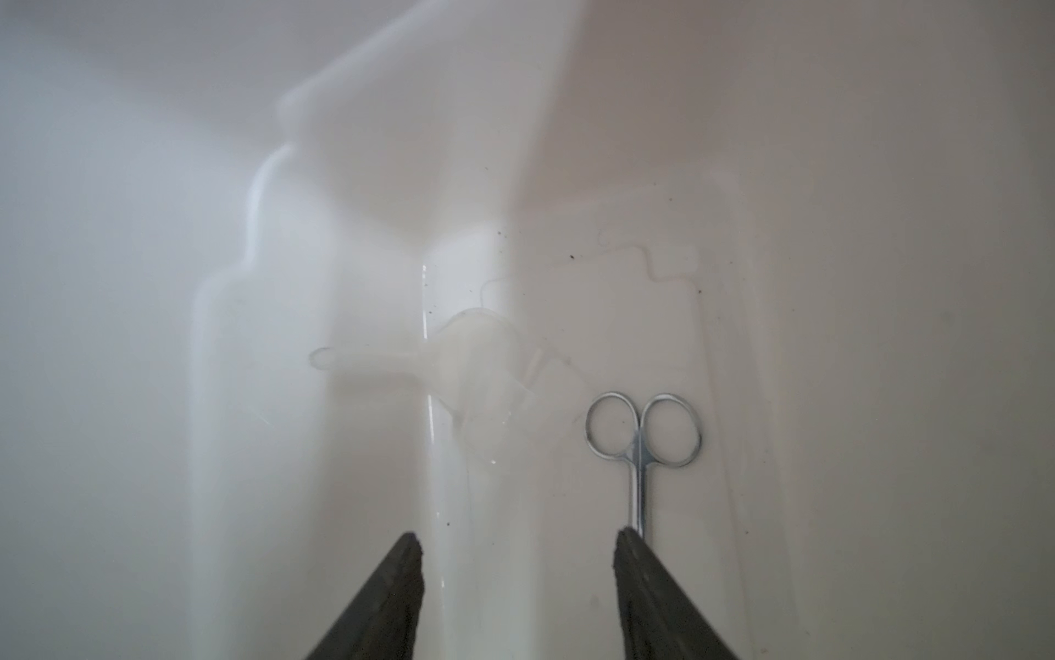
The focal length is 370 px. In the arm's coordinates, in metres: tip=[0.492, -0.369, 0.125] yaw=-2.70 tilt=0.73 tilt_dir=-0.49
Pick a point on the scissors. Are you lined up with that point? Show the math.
Scissors: at (639, 455)
Spot straight below the gripper: (610, 469)
Gap right in the picture ≈ 0.015 m
Gap up in the picture ≈ 0.007 m
Picture right, in the arm's axes = (cos(yaw), sin(yaw)) = (cos(-2.70), sin(-2.70)) = (-0.904, -0.427)
Picture up, in the arm's axes = (-sin(yaw), cos(yaw)) = (0.427, -0.904)
Move = gap right · picture right + gap up · picture up = 0.015 · (-0.904, -0.427) + 0.007 · (0.427, -0.904) = (-0.011, -0.013) m
Goal = tip + move = (0.492, -0.369) + (-0.011, -0.013) = (0.481, -0.382) m
Distance to move = √((-0.011)² + (-0.013)²) = 0.017 m
Lined up (within 0.02 m)? 0.017 < 0.02, so yes
